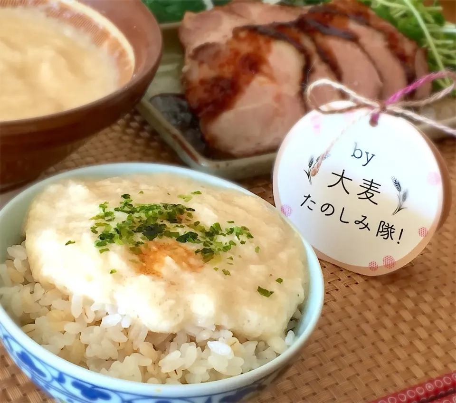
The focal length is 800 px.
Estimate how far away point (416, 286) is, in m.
0.292
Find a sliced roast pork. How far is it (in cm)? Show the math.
Position in the image: (245, 91)
Endpoints: (229, 152), (261, 33)
Size in pixels = √((261 − 229)² + (152 − 33)²) = 123 px
True size ≈ 5.1 cm
Distance from the camera = focal length × true size ÷ size in pixels = 800 × 5.1 ÷ 123 = 33.2 cm
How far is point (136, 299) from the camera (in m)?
0.219
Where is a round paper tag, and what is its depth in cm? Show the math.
Position in the image: (360, 188)
Endpoints: (290, 132), (427, 242)
Size in pixels = √((427 − 290)² + (242 − 132)²) = 176 px
True size ≈ 6.2 cm
Distance from the camera = focal length × true size ÷ size in pixels = 800 × 6.2 ÷ 176 = 28.2 cm
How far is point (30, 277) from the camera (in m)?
0.235
